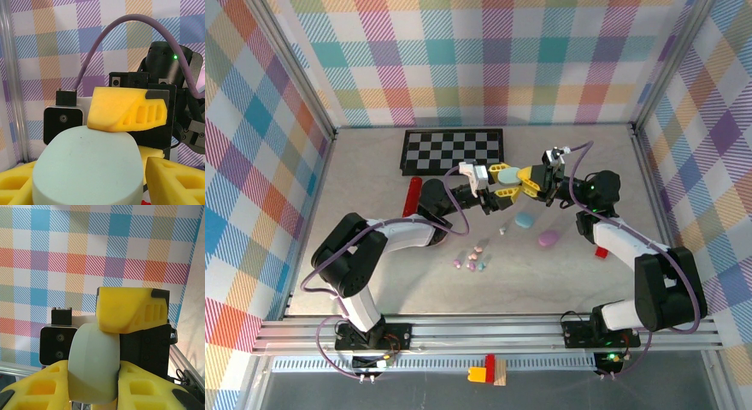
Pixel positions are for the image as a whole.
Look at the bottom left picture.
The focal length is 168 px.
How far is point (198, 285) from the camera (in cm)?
57.3
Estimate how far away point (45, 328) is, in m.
0.171
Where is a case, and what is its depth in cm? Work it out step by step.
Pixel: (93, 363)
Edges: (68, 362), (119, 362)
Span in pixels = 119 - 68 = 51 px
True span ≈ 2.6 cm
Distance = focal length * true span / span in pixels = 168 * 2.6 / 51 = 8.6 cm
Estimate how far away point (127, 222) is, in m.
0.698
